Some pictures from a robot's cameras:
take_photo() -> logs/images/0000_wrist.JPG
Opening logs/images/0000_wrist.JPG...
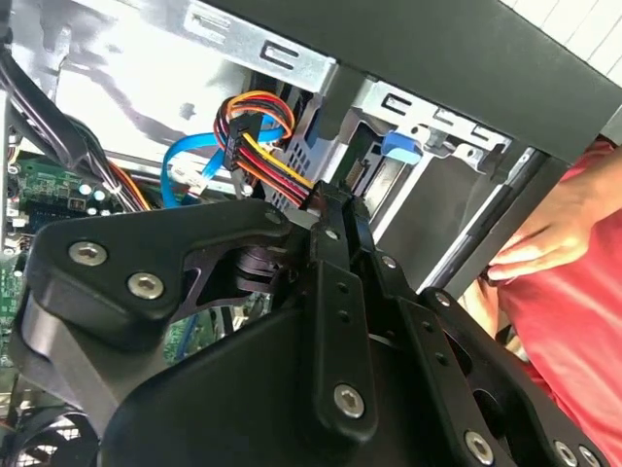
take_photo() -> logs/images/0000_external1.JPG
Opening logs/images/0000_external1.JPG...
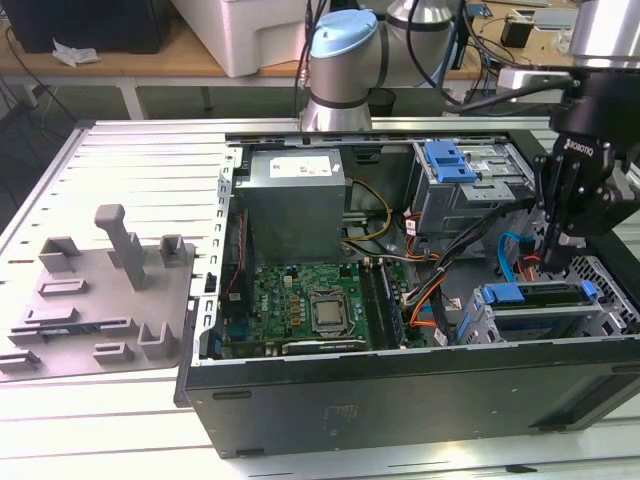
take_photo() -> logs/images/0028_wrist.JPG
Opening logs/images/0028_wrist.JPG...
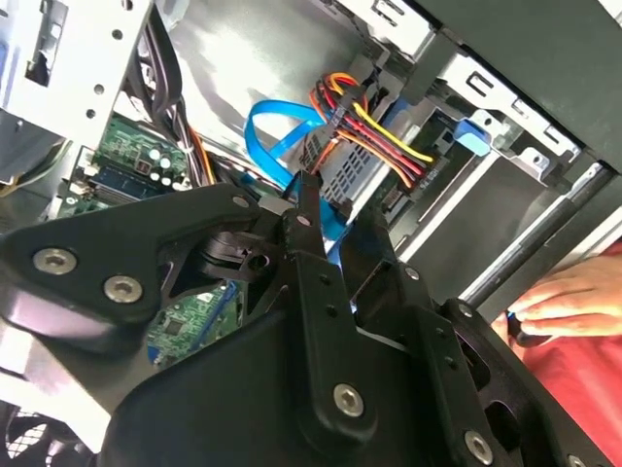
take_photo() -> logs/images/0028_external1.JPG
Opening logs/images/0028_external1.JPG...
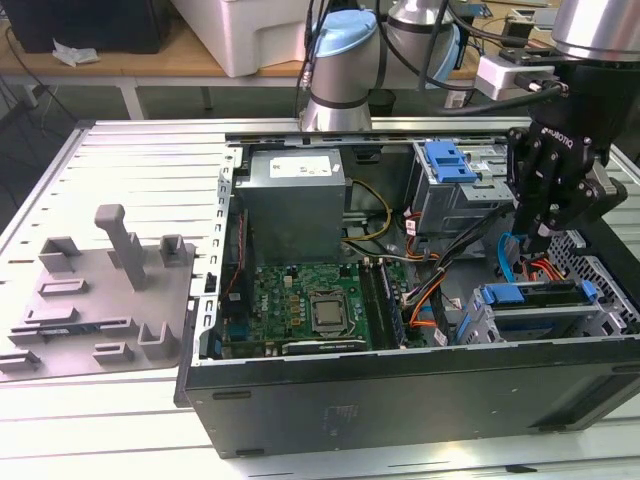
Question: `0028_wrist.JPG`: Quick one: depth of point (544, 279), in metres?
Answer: Around 0.458 m

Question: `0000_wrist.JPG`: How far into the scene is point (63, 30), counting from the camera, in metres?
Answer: Around 0.187 m

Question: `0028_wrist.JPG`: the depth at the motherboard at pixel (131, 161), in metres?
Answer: Around 0.301 m

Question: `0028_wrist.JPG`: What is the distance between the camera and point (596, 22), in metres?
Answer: Around 0.139 m

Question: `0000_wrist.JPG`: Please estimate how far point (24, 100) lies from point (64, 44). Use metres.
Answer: Around 0.070 m

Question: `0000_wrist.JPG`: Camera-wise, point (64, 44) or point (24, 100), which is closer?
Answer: Point (24, 100)

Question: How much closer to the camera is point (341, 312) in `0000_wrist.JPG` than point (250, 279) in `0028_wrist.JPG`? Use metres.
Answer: 0.027 m

